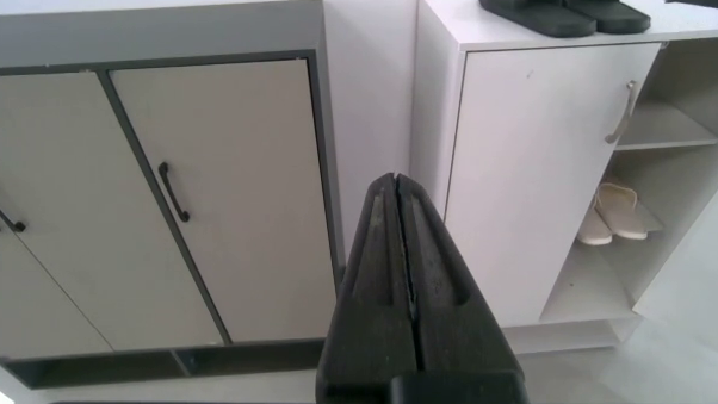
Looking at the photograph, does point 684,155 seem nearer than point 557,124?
No

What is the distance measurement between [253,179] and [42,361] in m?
0.88

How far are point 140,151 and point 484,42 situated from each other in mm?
508

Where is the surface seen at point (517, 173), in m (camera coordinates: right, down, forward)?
(0.261, -0.047, 0.644)

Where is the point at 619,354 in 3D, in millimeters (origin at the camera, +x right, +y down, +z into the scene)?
(705, 413, 1039)

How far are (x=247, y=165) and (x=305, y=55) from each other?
19.0 centimetres

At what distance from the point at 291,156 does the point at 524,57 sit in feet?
1.16

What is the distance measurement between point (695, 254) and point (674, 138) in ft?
0.87

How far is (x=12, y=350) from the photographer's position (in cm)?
89.3

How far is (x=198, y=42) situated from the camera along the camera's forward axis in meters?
0.54

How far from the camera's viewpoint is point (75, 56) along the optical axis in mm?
517

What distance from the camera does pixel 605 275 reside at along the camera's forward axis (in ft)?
3.37

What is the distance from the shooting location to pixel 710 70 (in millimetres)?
734

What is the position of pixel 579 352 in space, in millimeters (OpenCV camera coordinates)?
(598, 409, 1047)

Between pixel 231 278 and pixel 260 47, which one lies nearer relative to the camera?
pixel 260 47

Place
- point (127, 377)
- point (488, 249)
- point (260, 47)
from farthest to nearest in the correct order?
1. point (127, 377)
2. point (488, 249)
3. point (260, 47)

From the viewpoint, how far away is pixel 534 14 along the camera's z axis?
0.56 meters

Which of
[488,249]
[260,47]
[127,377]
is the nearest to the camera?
[260,47]

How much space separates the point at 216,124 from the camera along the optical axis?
54.8 cm

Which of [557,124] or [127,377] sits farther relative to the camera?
[127,377]

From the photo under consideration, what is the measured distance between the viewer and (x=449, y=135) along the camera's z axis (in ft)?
1.96

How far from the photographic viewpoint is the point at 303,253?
28.82 inches

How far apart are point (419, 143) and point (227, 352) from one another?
0.75 meters
